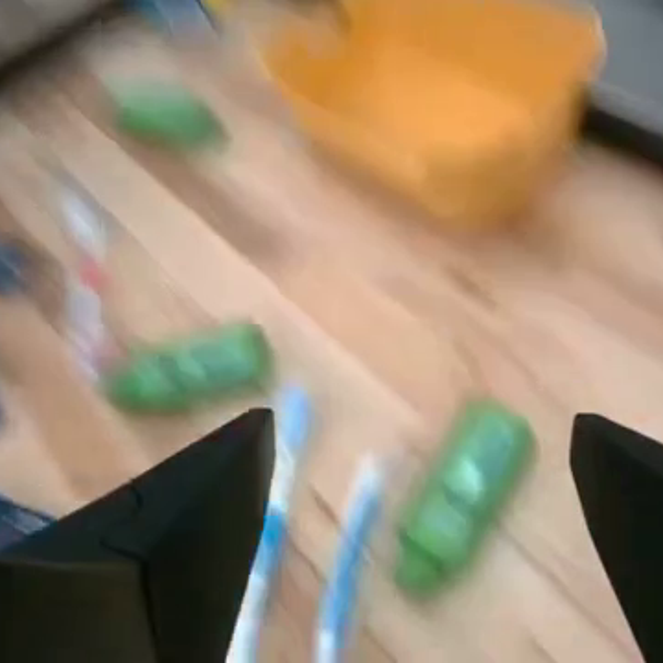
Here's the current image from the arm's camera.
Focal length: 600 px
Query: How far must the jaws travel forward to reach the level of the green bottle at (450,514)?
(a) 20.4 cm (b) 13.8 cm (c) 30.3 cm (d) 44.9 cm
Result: b
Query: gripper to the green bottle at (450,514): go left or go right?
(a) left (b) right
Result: b
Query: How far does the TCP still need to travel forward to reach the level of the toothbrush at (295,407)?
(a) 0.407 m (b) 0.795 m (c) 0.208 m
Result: c
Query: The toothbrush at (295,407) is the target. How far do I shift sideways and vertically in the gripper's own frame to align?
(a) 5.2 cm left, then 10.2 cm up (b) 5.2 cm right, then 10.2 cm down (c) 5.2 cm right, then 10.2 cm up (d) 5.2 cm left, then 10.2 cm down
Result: d
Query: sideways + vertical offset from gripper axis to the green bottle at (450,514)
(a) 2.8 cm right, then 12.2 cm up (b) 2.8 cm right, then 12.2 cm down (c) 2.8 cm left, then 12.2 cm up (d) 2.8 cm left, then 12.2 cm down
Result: b
